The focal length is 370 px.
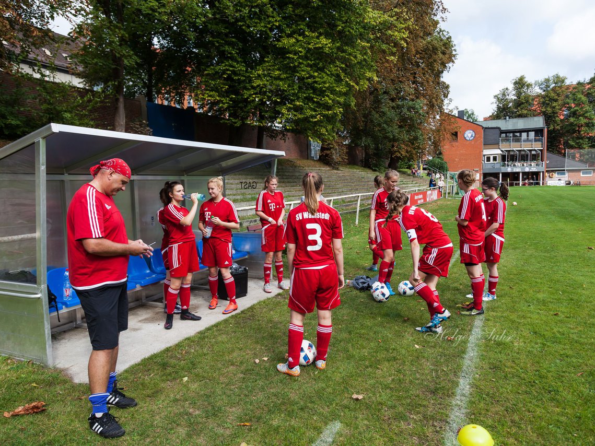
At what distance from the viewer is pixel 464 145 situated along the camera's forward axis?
5969 centimetres

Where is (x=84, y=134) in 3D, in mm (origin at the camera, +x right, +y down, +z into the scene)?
(-2233, -930, 3931)

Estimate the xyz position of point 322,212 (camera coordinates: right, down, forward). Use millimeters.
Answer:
(242, -98, 3586)

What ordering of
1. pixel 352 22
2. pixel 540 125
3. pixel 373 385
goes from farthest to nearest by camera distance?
pixel 540 125, pixel 352 22, pixel 373 385

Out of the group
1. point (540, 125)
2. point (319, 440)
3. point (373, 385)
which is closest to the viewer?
point (319, 440)

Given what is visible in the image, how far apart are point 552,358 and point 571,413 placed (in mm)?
1021

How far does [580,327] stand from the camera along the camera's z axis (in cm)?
467

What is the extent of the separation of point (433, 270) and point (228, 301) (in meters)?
3.34

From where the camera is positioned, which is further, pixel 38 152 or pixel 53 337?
pixel 53 337

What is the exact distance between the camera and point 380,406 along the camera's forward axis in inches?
127

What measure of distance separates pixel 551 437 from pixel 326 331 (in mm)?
1953

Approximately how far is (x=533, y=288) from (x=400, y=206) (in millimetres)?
3421

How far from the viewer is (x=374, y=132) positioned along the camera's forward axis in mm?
29290

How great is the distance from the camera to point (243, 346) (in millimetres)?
4510

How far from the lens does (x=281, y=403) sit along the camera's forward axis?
331 cm

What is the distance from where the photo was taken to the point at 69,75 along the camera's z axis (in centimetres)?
2623

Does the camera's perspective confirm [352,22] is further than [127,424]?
Yes

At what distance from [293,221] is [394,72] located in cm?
2586

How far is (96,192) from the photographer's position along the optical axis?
2.93 metres

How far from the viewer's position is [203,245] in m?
5.52

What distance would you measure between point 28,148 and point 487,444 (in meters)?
4.83

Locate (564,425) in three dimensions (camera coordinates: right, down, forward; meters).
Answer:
(2.09, 1.58, 2.88)
